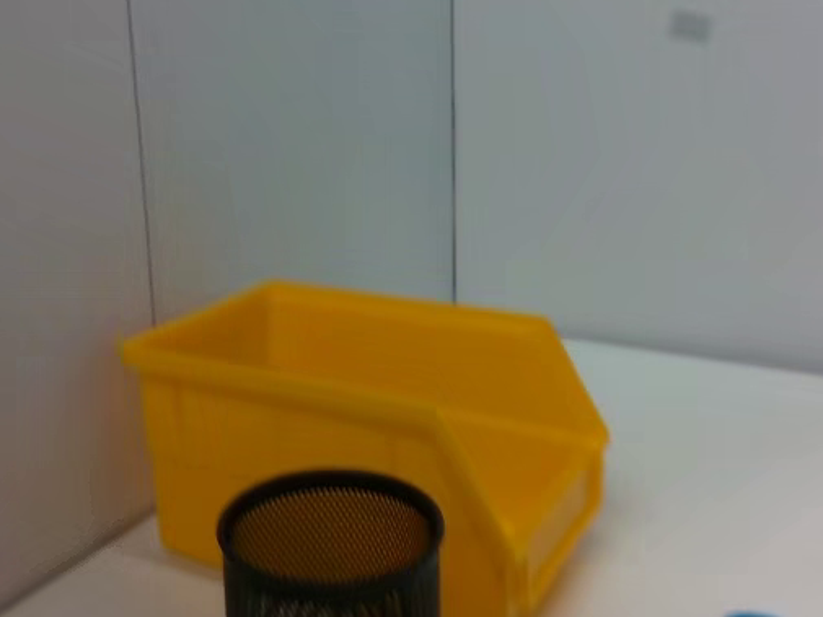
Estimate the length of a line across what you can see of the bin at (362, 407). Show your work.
True size ≈ 23.7 cm
Opposite edges: (146, 420), (601, 480)
Size in the image = √((601 - 146)² + (480 - 420)²) = 459 px
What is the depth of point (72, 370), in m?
0.532
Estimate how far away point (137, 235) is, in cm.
56.8
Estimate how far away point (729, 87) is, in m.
0.778
